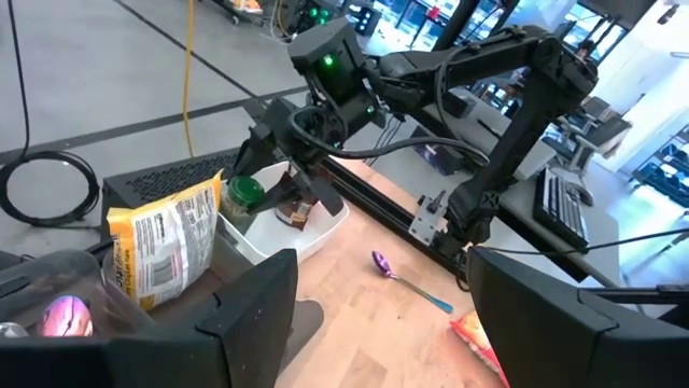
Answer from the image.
Operator: Side offset from my fingertips to the green lid, in mm? No need to be exact. Leave out the unit. Positive means right.
Robot: -133
Operator: Along the approach direction, how far is the green lid past the fingertips, in mm? No need to be exact. Leave out the unit.
Robot: 306
